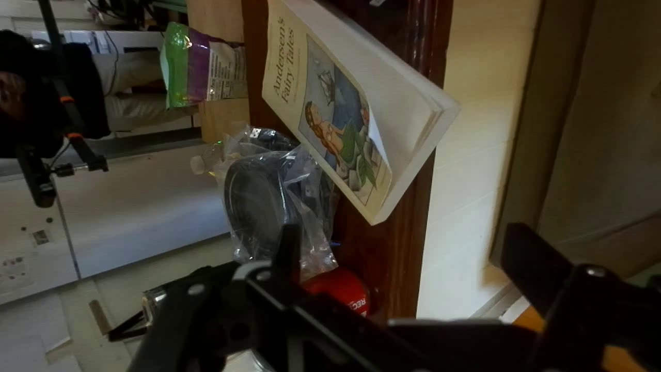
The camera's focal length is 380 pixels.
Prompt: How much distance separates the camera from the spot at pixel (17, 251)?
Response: 80 inches

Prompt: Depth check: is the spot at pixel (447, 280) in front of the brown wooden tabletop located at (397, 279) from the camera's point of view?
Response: No

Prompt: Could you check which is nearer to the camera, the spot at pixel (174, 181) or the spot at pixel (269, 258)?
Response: The spot at pixel (269, 258)

